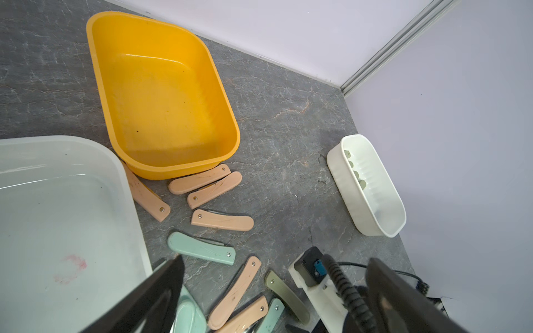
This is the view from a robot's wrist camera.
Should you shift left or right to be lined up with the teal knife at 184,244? The teal knife at 184,244? left.
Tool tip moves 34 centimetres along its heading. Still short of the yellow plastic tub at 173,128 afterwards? No.
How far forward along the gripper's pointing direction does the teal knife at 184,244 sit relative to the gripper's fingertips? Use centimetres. 11.9 centimetres.
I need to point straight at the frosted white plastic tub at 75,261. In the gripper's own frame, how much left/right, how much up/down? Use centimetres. You'd move 21.1 centimetres to the left and 9.2 centimetres down.
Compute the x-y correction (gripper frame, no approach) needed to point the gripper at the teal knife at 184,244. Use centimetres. In gripper coordinates, pointing the fingers straight at the teal knife at 184,244 calls for a shift of 11.6 centimetres to the left and 11.9 centimetres down.
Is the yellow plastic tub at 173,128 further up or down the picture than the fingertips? The yellow plastic tub at 173,128 is further up in the picture.
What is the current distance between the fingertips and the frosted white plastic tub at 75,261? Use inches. 9.5 inches from the fingertips.
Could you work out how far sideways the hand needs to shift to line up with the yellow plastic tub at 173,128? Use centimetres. About 16.2 centimetres to the left, I think.
